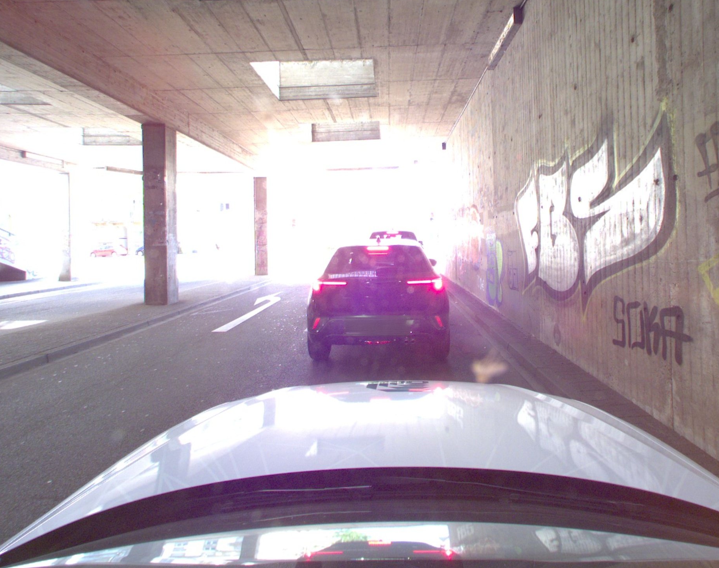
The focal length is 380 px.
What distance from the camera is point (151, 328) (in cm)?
705

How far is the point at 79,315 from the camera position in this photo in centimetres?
874

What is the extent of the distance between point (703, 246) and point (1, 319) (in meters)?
11.5

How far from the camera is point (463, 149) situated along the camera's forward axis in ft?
32.2

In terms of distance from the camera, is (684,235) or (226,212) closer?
(684,235)

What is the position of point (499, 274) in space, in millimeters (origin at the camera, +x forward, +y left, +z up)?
(7025, -2687, 199)

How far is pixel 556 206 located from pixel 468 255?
18.1 feet

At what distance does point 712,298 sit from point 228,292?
10633 millimetres

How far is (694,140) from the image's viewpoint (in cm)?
224

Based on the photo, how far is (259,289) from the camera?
40.3ft

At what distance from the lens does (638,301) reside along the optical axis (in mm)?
2966

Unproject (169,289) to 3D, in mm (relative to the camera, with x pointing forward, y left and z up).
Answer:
(9101, 4237, -47)

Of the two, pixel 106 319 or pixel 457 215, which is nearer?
pixel 106 319

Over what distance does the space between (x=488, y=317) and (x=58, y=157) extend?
1708cm

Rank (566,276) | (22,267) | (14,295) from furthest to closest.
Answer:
(22,267) → (14,295) → (566,276)

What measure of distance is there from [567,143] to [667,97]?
1.56m

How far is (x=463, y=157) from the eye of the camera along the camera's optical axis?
9819 millimetres

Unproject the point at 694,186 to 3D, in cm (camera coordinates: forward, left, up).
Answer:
(230, -227, 64)

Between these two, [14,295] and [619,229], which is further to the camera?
[14,295]

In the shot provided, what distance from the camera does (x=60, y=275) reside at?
18.8 m

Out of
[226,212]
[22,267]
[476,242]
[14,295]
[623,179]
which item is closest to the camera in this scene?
[623,179]

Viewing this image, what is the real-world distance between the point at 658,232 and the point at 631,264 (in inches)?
15.6

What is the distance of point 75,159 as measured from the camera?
15490 mm
